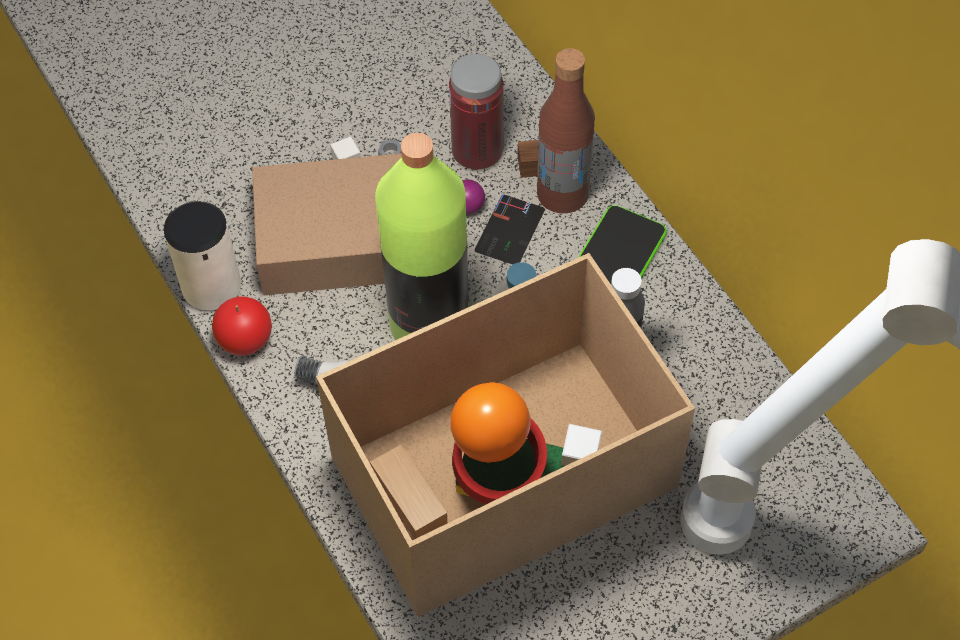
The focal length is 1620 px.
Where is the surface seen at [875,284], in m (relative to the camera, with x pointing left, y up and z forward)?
(-0.648, 0.058, 2.659)

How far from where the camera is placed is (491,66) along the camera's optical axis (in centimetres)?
178.2

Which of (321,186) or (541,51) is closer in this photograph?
(321,186)

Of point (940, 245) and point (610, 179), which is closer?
point (940, 245)

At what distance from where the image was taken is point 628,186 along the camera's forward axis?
187.0 centimetres

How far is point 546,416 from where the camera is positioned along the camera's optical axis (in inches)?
67.32

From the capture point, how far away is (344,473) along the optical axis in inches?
64.97

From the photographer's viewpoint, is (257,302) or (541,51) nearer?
(257,302)

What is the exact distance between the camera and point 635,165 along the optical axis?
109.91 inches

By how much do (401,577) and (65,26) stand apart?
865mm

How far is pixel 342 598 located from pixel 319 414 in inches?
28.81

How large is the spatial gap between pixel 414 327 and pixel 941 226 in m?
1.325

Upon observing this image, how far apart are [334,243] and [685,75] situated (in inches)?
51.34

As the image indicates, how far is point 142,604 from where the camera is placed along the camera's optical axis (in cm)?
237.9

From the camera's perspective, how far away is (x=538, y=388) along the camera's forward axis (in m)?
1.728

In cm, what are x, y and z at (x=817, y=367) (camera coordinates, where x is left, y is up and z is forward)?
(-27.9, -3.9, 134.0)

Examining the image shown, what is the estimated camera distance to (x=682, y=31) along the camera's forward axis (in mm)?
2951
